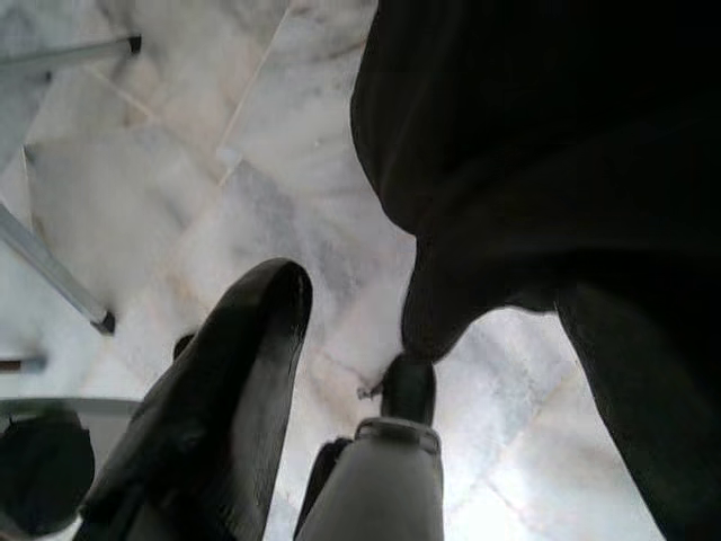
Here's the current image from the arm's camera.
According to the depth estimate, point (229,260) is 67 centimetres from the camera.
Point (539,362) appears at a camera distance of 59 centimetres.
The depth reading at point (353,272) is 64 centimetres.
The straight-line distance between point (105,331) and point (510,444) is 61 centimetres.
